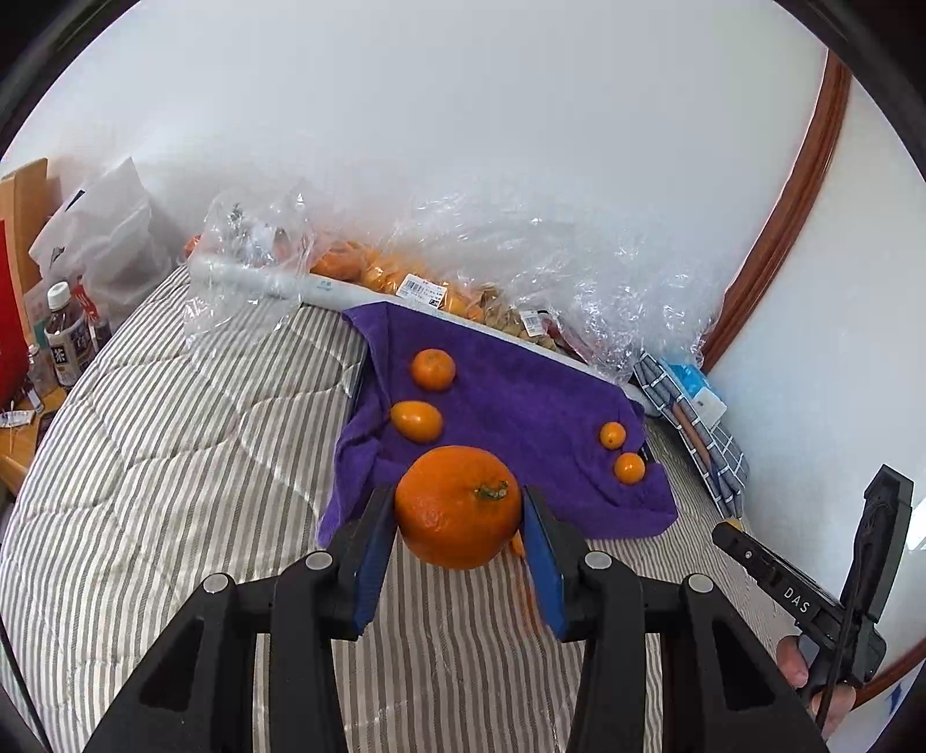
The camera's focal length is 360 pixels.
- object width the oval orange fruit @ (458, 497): 0.04 m.
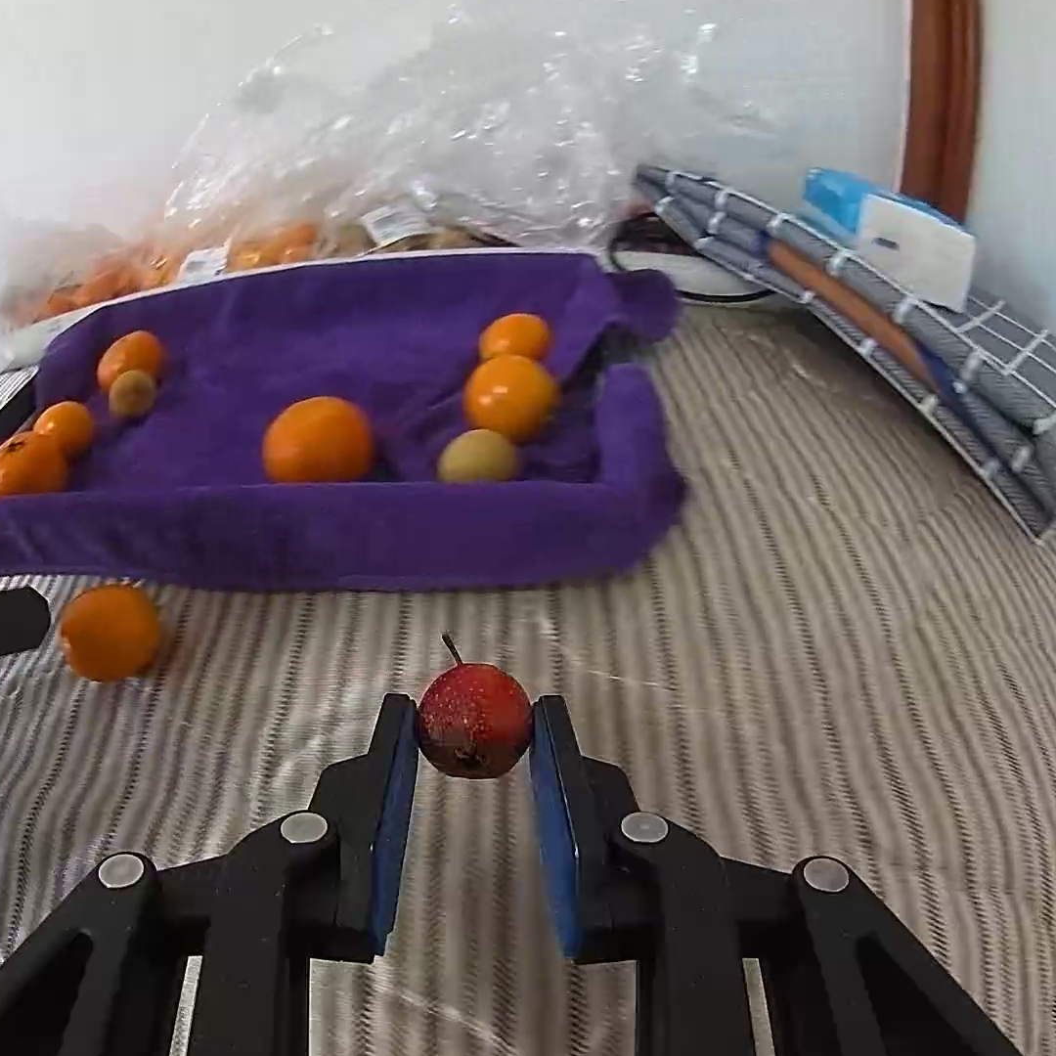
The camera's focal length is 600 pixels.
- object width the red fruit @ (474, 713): 0.02 m.
